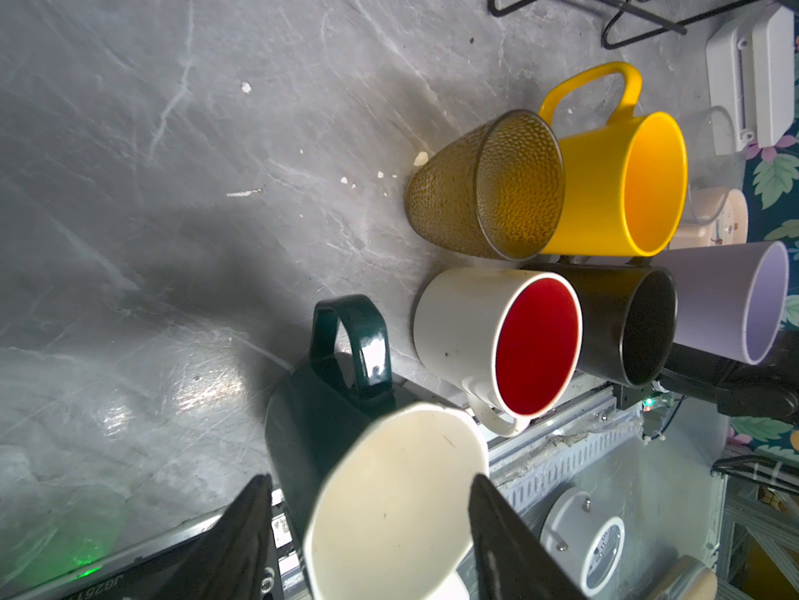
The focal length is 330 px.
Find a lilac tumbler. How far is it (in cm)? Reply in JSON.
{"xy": [729, 280], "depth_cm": 24.1}
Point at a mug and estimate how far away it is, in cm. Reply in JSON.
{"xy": [496, 330], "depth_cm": 18.2}
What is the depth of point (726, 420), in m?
0.611
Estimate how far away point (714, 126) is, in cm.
44.5
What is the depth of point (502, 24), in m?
0.255
